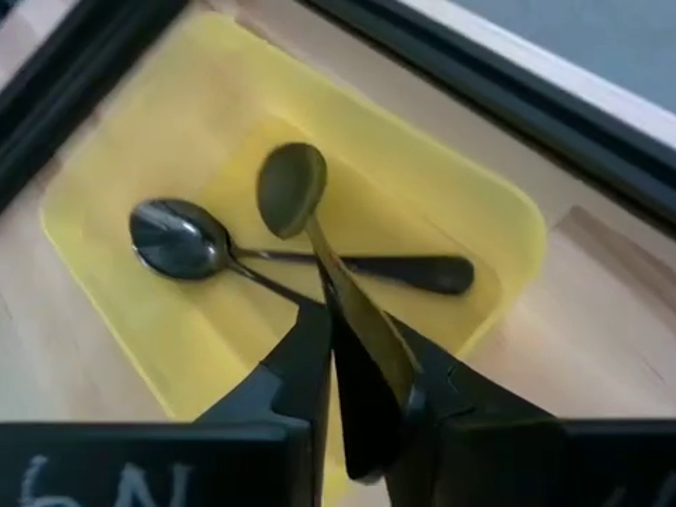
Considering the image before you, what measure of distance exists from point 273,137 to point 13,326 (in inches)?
8.24

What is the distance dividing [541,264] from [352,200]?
0.288 feet

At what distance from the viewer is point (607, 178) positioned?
0.177m

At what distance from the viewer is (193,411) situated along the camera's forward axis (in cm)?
22.1

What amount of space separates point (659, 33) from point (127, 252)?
0.280 m

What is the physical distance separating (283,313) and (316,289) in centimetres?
2.0

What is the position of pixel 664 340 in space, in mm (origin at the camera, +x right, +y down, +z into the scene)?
(115, 31, 168)

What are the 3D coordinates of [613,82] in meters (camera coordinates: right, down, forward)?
(0.115, -0.072, 0.198)

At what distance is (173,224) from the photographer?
22.8cm

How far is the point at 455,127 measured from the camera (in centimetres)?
21.7

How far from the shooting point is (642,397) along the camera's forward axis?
16.5 centimetres

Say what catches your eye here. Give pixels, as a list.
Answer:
- dark spoon (310, 227)

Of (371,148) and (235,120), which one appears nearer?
(371,148)

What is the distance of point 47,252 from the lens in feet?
0.954

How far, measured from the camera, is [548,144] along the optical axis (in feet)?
0.617

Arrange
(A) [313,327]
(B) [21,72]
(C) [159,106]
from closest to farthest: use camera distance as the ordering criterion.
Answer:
(A) [313,327] < (C) [159,106] < (B) [21,72]

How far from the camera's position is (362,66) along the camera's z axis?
24.5 centimetres

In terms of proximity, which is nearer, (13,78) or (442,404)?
(442,404)
